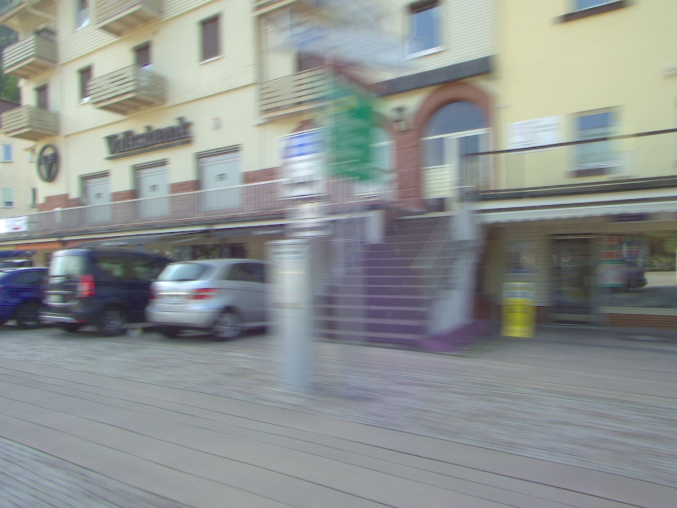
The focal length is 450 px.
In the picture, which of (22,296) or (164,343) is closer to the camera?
(164,343)

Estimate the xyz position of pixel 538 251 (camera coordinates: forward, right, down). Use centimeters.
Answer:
(1112, 507, -6)

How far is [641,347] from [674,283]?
2812 mm

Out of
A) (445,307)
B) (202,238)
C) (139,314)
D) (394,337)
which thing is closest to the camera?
(394,337)

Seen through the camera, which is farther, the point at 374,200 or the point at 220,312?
the point at 374,200

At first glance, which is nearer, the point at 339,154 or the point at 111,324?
the point at 339,154

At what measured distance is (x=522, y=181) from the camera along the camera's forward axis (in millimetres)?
11358

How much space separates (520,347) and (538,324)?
364 centimetres

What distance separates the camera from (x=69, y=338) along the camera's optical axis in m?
9.22

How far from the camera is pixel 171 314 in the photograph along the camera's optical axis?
8412mm

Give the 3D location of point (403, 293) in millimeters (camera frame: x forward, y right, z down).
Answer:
(8398, 1245, 716)

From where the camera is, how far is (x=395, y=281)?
8.85 m

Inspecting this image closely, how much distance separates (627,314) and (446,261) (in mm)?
4941

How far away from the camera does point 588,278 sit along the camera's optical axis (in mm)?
11223

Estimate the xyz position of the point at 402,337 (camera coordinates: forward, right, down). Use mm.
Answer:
(7240, 1056, 1319)

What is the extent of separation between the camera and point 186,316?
8281 millimetres

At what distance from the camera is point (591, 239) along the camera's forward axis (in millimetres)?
10767

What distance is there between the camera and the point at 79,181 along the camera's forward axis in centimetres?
2226

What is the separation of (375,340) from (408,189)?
6646 mm

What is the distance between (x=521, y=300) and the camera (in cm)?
937

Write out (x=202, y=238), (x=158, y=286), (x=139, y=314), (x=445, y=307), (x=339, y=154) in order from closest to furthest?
(x=339, y=154)
(x=445, y=307)
(x=158, y=286)
(x=139, y=314)
(x=202, y=238)

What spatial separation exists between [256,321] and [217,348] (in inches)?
62.7

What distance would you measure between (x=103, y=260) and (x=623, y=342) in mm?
10698
